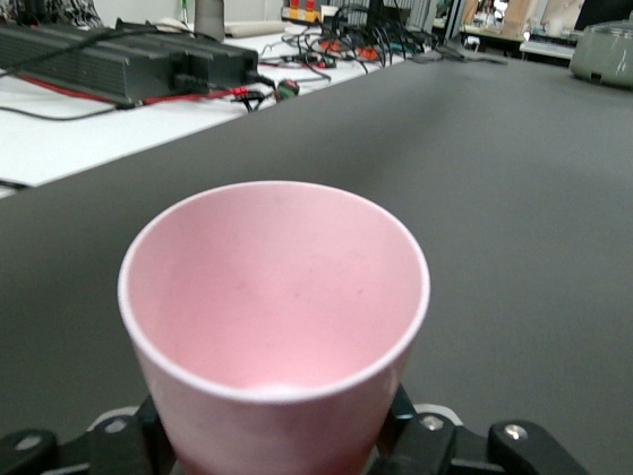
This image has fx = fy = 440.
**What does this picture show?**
A robot gripper is at a pink cup over a grey surface, with black boxes and tangled cables on a white surface behind.

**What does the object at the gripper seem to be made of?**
It seems to be made of smooth plastic.

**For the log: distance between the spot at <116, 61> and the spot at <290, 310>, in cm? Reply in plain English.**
About 47.8 cm.

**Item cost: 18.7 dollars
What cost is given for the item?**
The item's cost is given as 18.7 dollars.

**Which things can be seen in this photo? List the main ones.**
Pink cup, black gripper, tangled cables, black boxes, grey surface

